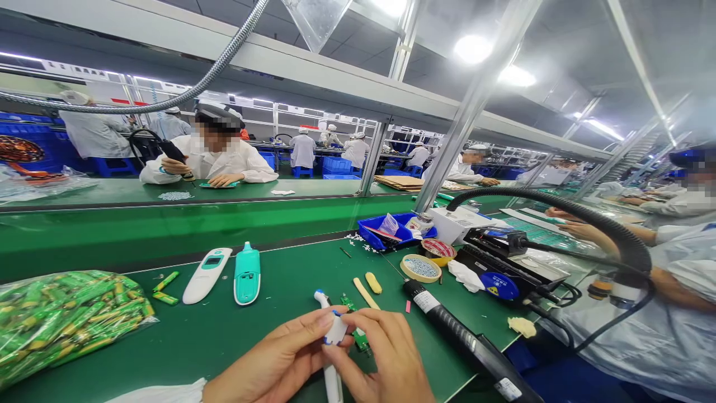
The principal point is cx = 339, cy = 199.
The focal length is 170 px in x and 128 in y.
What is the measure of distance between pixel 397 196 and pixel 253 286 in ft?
2.858

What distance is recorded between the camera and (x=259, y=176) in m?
0.882

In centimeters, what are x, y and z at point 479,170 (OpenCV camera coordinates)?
(597.3, -166.1, 738.0)

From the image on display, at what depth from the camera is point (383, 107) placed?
0.627 m

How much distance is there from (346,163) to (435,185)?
9.605 feet

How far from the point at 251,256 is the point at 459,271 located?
0.460m

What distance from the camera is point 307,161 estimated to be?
323.7 centimetres

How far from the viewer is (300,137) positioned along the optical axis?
305.6 centimetres

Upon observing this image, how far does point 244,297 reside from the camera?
0.894 feet

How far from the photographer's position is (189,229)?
732 millimetres

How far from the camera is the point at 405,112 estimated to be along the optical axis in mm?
662

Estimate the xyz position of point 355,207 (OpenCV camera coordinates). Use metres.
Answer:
(0.082, 0.055, 0.931)

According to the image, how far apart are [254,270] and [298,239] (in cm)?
15.1

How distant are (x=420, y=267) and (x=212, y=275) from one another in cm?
43.1

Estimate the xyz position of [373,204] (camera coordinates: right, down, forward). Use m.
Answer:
(0.184, 0.039, 0.960)

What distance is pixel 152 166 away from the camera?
670 millimetres

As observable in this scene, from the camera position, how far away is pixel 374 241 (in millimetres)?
476

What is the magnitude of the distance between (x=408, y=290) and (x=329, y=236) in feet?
0.803
